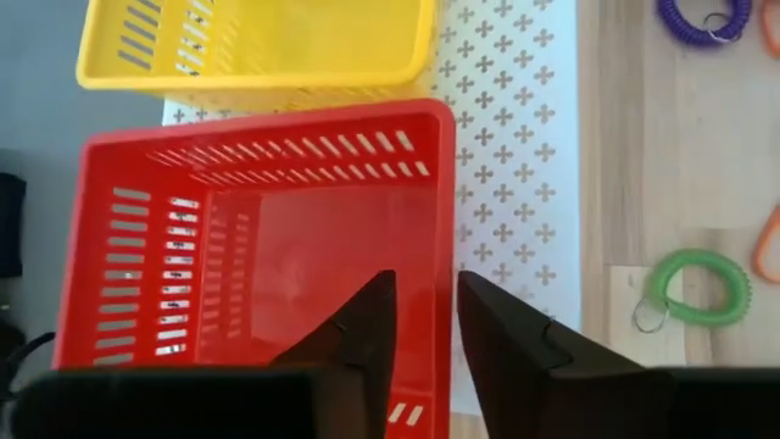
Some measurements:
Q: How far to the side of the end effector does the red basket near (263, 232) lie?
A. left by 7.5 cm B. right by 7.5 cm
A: A. left by 7.5 cm
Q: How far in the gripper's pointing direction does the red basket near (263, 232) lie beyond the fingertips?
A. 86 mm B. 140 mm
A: A. 86 mm
